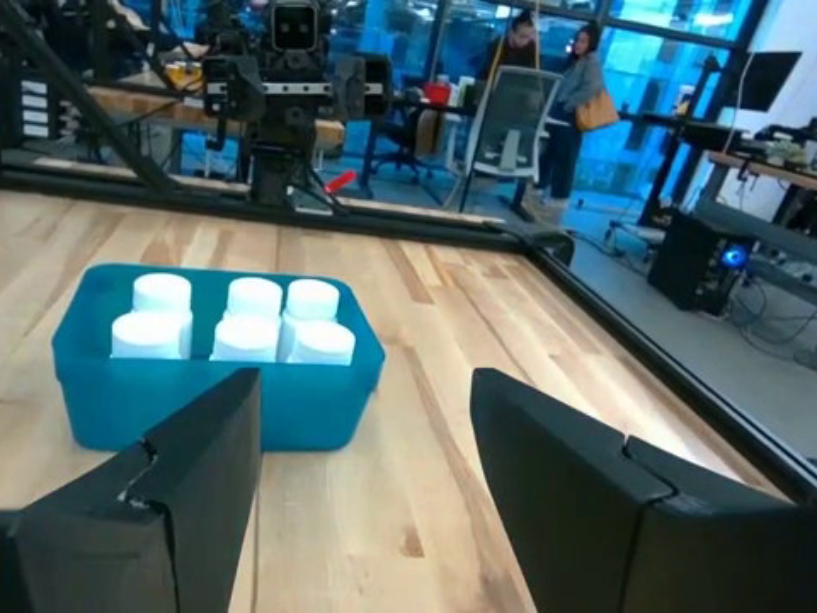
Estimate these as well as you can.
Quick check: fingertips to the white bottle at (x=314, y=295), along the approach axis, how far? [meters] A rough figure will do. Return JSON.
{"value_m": 0.26}

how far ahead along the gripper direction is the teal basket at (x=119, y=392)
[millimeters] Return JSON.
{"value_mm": 156}

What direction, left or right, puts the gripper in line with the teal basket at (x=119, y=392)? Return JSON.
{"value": "left"}

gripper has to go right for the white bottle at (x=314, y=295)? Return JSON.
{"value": false}

